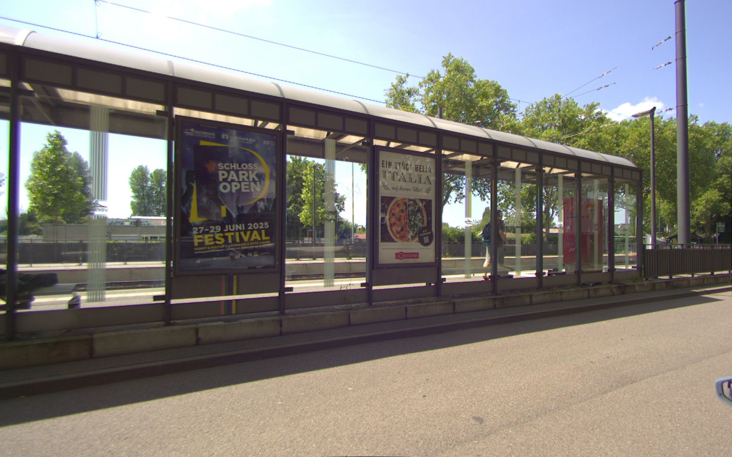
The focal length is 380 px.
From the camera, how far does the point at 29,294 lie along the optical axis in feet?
12.8

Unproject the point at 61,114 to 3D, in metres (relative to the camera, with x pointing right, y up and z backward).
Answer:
(-4.34, 1.59, -5.30)

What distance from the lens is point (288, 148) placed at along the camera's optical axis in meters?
6.97

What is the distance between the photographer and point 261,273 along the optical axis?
4.90 m

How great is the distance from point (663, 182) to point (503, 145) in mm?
59826

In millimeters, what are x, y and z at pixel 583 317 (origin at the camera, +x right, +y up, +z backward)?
(3914, -1501, -6837)

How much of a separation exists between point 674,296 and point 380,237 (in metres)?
8.23

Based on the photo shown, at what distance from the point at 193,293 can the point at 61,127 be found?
319 centimetres

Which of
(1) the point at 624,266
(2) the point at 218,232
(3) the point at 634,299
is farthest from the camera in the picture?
(1) the point at 624,266

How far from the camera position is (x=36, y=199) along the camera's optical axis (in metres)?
26.7

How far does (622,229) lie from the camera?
960cm

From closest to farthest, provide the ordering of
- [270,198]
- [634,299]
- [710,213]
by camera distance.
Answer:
[270,198] → [634,299] → [710,213]

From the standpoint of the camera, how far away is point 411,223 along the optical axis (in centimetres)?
621

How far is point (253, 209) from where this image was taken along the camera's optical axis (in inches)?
193

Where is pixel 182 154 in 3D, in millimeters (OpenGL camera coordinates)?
(-2235, 890, -4494)

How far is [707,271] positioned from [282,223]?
13989 millimetres

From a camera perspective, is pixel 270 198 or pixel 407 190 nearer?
pixel 270 198

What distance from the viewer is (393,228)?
6.09 metres

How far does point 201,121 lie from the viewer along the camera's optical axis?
4549 millimetres

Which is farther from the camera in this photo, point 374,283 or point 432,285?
point 432,285

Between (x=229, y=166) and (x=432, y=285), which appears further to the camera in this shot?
(x=432, y=285)

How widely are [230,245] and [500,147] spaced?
17.4ft

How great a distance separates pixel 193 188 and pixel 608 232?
929 cm
